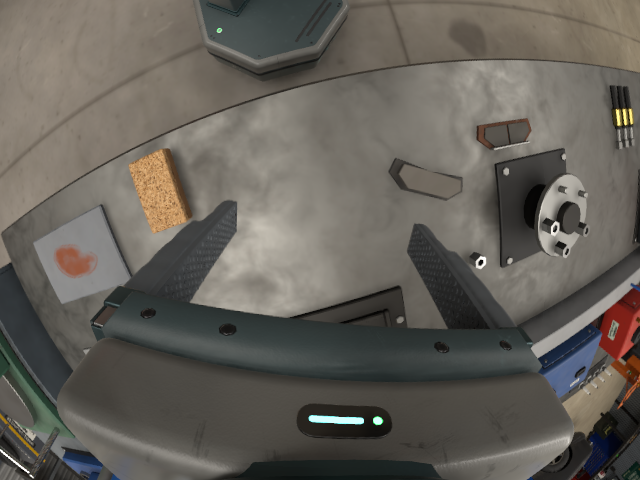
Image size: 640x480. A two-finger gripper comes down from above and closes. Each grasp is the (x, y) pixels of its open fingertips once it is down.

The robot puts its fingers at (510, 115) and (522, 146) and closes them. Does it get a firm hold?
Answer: Yes

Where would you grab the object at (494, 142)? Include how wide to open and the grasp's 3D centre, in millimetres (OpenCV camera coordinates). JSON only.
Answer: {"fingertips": [[503, 114], [509, 151]], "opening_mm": 64, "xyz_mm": [317, -181, 398]}

